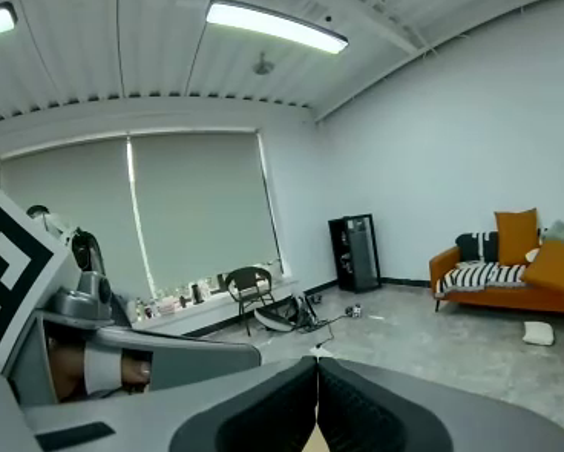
Tell me the distance from the camera to the spot at (508, 278). Give it in m. around 1.18 m
Camera-to-spot at (399, 78) range in m? around 2.30 m
what depth is the spot at (483, 265) at
Give it in m. around 1.53 m
Could you estimate how far the spot at (187, 207) is from the camera in m? around 2.80 m
How far back from the lens is the spot at (445, 374) in m? around 0.98 m
